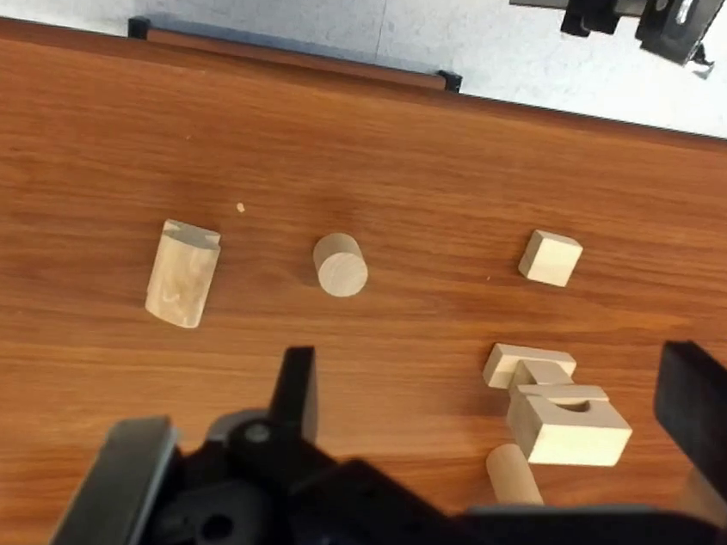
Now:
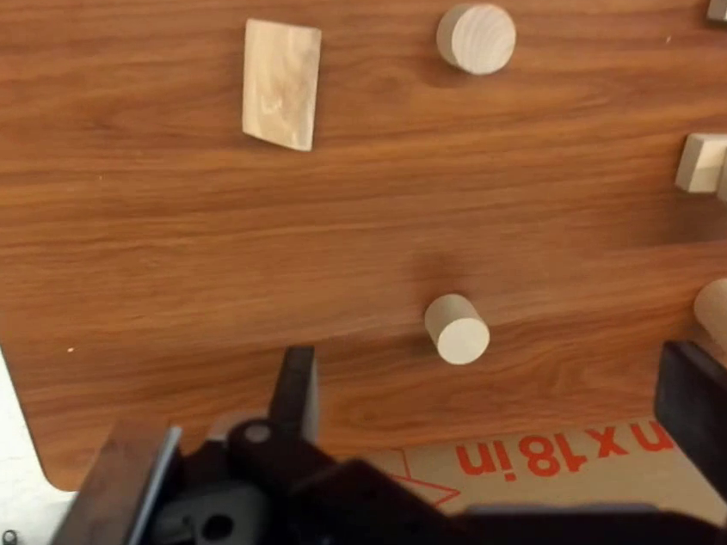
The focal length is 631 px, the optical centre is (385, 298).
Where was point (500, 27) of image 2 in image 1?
[356, 268]
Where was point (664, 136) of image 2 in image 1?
[477, 341]
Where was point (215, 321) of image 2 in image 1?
[96, 426]
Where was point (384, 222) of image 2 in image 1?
[251, 372]
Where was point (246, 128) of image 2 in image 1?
[148, 307]
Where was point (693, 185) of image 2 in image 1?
[492, 382]
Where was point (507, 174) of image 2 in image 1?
[354, 351]
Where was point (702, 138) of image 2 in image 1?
[502, 350]
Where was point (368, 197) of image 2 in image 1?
[241, 353]
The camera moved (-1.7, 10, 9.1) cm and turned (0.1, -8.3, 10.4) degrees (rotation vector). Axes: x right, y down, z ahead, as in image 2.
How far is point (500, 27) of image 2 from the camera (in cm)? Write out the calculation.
Same point in image 1: (356, 268)
Lens distortion: small
Without the rotation = (356, 268) rotated by (-0.1, 8.3, -10.4) degrees = (442, 266)
Shift in y = 266 - 27 = 239 px
Pixels from centre = 266 - 298 = -32 px
Depth = (focal length * move down - pixels from centre * move ahead) / shift = (631 * 10 - (-32) * 9.1) / 239 = (6310 - (-291.2)) / 239 = 6601.2 / 239 = 27.6 cm
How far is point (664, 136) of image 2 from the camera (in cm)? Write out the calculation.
Same point in image 1: (477, 341)
Lens distortion: small
Without the rotation = (477, 341) rotated by (-0.1, 8.3, -10.4) degrees = (579, 317)
Shift in y = 317 - 136 = 181 px
Pixels from centre = 317 - 298 = 19 px
Depth = (focal length * move down - pixels from centre * move ahead) / shift = (631 * 10 - 19 * 9.1) / 181 = (6310 - 172.9) / 181 = 6137.1 / 181 = 33.9 cm
